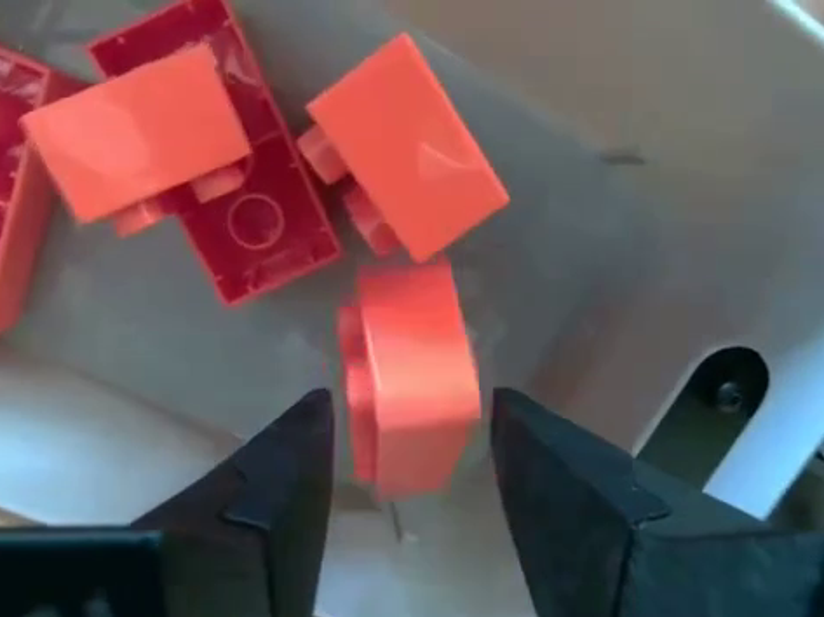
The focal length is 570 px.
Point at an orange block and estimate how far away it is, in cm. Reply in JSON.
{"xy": [141, 133], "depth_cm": 9.3}
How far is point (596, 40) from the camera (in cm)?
11.2
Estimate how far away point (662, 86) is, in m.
0.11
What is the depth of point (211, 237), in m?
0.14
